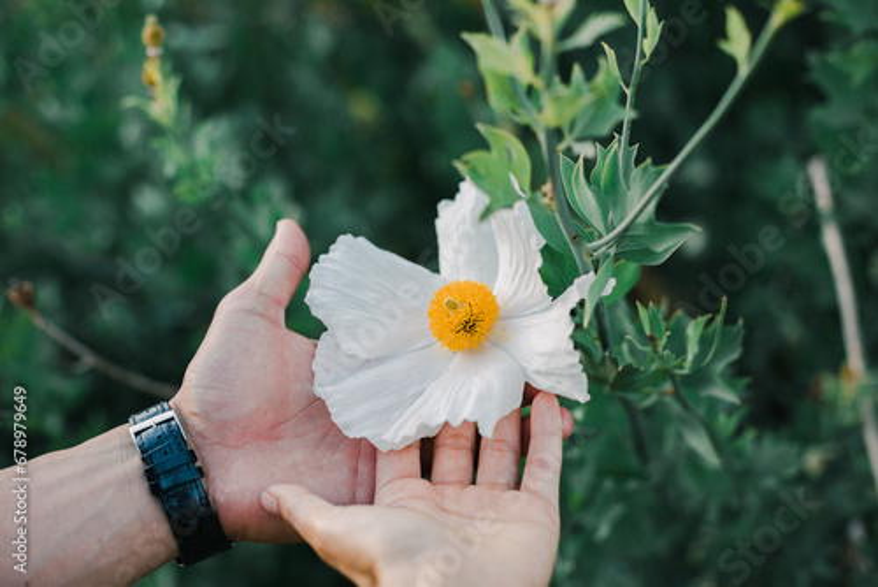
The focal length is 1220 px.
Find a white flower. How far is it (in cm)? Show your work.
Pixel: (443, 329)
Endpoints: (316, 368), (590, 280)
Apparent span = √((590 - 316)² + (368 - 280)²) = 288 px
Physical span ≈ 11.5 cm
Distance from the camera = focal length · physical span / apparent span = 1220 · 11.5 / 288 = 48.7 cm
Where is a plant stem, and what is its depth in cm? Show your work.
Pixel: (692, 141)
Endpoints: (599, 253), (778, 23)
Apparent span = √((778 - 599)² + (253 - 23)²) = 291 px
Physical span ≈ 9.9 cm
Distance from the camera = focal length · physical span / apparent span = 1220 · 9.9 / 291 = 41.5 cm
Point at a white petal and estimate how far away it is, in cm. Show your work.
Pixel: (464, 396)
Endpoints: (376, 445), (520, 366)
Apparent span = √((520 - 376)² + (445 - 366)²) = 164 px
Physical span ≈ 6.3 cm
Distance from the camera = focal length · physical span / apparent span = 1220 · 6.3 / 164 = 46.9 cm
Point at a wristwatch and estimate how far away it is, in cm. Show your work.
Pixel: (178, 484)
Endpoints: (148, 410), (206, 558)
Apparent span = √((206 - 148)² + (558 - 410)²) = 159 px
Physical span ≈ 6.8 cm
Distance from the camera = focal length · physical span / apparent span = 1220 · 6.8 / 159 = 52.2 cm
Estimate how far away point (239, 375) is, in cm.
52.5
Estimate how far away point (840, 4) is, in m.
0.604
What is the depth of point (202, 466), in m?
0.527
